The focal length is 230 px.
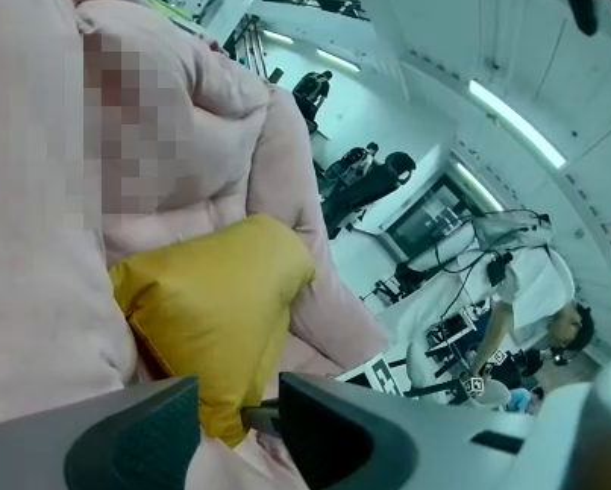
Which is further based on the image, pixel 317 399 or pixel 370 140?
pixel 370 140

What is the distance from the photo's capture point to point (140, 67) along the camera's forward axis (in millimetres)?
136

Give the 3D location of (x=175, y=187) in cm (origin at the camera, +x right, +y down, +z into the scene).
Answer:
(-16.0, -7.8, 25.5)

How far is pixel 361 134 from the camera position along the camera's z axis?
171.73 inches

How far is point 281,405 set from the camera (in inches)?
3.47

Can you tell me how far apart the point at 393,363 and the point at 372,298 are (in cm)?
148.0

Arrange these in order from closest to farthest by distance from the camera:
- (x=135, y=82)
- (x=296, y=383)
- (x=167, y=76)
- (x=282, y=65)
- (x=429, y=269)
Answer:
(x=296, y=383), (x=135, y=82), (x=167, y=76), (x=429, y=269), (x=282, y=65)

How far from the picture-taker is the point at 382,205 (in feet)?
14.969

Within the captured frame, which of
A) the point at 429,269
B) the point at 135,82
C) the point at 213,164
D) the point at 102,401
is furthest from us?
the point at 429,269

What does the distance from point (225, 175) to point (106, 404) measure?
1.189 ft

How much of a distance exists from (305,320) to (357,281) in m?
2.491

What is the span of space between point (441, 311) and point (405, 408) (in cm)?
131.6

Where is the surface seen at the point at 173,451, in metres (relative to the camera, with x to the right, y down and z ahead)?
(-0.043, 0.076, 0.054)

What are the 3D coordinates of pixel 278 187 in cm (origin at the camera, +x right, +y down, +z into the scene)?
(-5.7, -13.0, 50.8)

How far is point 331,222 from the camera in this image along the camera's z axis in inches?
65.69

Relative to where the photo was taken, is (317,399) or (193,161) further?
(193,161)

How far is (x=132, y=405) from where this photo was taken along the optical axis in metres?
0.045

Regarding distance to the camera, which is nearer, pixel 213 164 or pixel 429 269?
pixel 213 164

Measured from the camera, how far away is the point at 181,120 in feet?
0.673

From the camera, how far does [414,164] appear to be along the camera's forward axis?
4.918 ft

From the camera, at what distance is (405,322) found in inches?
47.95

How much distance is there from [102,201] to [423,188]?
217.51 inches

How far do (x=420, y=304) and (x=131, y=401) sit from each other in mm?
1361
